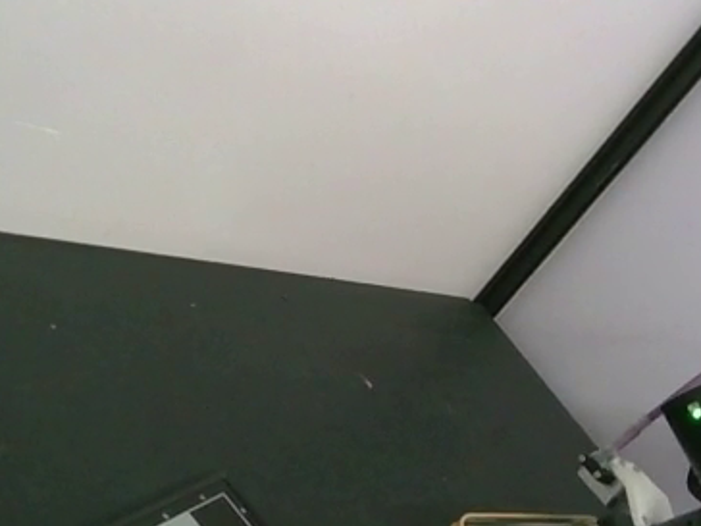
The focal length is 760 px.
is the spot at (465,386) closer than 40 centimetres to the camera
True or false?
false
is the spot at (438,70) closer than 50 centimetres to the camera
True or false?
false
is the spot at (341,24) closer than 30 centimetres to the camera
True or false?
false
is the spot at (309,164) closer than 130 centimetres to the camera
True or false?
true
